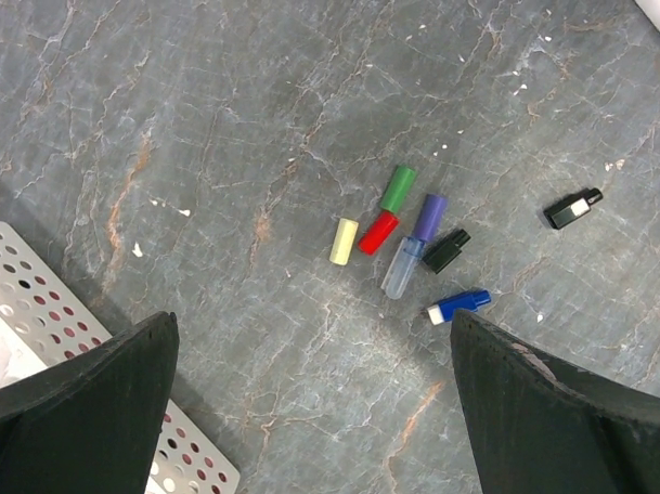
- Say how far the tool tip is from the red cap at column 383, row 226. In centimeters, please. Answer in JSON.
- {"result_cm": 17.3}
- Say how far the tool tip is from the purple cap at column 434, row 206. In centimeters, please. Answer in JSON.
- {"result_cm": 18.2}
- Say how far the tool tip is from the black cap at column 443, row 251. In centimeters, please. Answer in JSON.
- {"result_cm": 18.2}
